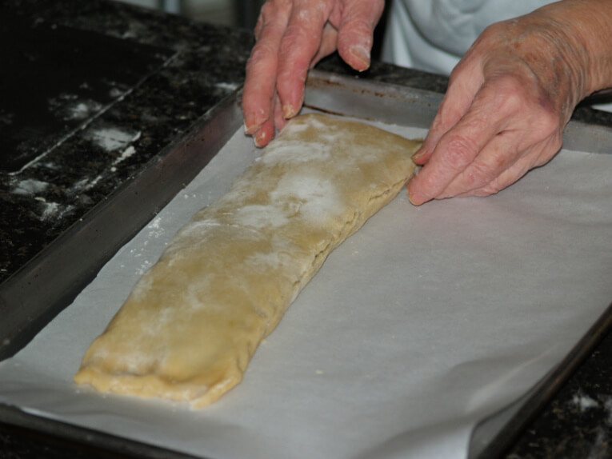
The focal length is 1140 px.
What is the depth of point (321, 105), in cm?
96.8
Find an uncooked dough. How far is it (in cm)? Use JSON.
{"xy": [247, 260], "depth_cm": 75.9}
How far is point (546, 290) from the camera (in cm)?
77.4
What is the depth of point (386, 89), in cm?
94.3
